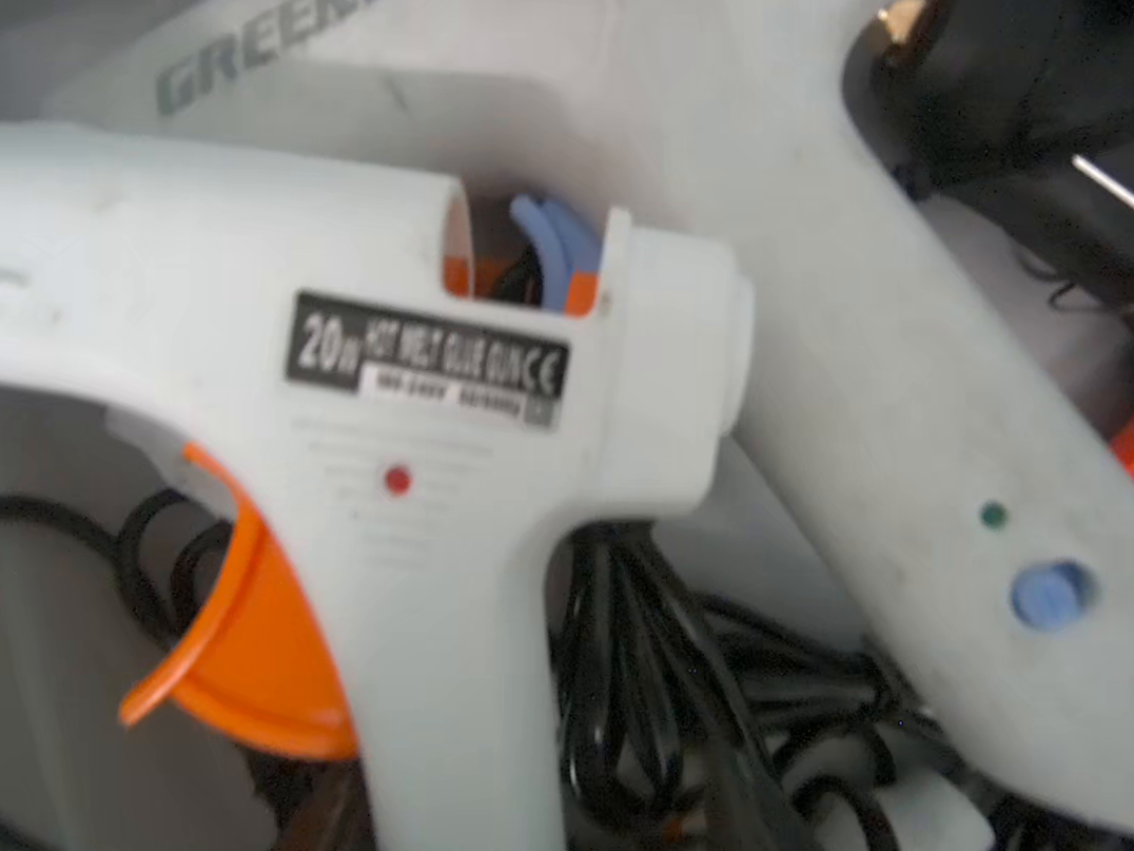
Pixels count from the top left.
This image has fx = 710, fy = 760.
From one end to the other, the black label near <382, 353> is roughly 0.028 meters.
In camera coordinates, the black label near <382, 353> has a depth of 0.070 meters.
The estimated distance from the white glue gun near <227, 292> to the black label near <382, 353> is 0.017 meters.
